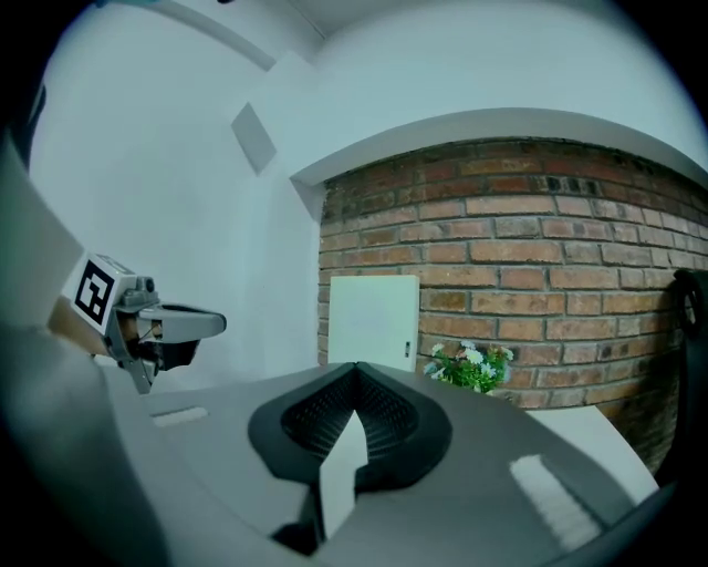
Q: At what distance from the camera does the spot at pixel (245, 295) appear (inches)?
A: 19.6 inches
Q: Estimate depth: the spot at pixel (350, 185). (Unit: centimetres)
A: 54.2 centimetres
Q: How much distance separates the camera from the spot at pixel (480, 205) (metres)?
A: 0.335 metres
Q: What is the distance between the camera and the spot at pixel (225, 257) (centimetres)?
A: 45.5 centimetres
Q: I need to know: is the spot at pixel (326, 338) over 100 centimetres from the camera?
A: no
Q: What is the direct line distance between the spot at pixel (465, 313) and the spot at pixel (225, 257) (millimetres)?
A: 705 millimetres
